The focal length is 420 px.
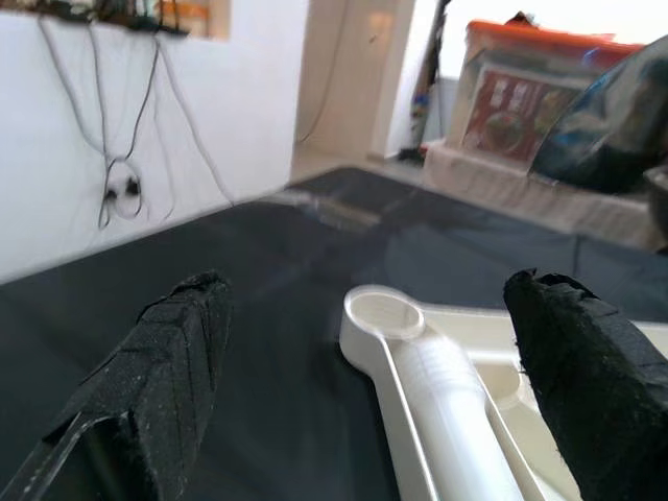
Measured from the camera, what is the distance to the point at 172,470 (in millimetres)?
69

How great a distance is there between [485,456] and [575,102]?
2.839 ft

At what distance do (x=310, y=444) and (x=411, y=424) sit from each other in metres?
0.055

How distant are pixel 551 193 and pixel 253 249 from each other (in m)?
0.704

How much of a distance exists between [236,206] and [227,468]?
0.320 meters

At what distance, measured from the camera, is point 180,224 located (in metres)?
0.414

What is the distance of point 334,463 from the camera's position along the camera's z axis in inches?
8.20

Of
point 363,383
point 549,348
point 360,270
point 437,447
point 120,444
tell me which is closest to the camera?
point 120,444

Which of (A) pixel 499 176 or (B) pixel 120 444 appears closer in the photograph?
(B) pixel 120 444

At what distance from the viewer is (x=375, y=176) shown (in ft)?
2.201

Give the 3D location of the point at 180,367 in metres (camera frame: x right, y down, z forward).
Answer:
(-0.027, 0.020, 0.071)

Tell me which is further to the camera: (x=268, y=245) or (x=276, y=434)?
(x=268, y=245)

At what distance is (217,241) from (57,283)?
0.439 ft

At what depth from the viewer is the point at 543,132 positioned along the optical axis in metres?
0.887

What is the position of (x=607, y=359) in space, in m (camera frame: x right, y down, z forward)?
(0.044, 0.018, 0.068)

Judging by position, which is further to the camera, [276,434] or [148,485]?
[276,434]

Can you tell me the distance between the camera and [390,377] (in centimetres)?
22.7

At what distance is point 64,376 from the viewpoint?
230 mm

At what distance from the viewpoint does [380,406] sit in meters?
0.243

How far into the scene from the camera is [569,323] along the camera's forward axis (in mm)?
78

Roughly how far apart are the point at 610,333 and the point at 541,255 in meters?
0.453

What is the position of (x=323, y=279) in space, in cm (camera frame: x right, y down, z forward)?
(-1.2, 2.7, 36.5)

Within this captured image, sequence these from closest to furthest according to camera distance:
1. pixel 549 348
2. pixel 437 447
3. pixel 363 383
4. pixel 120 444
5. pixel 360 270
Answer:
pixel 120 444, pixel 549 348, pixel 437 447, pixel 363 383, pixel 360 270
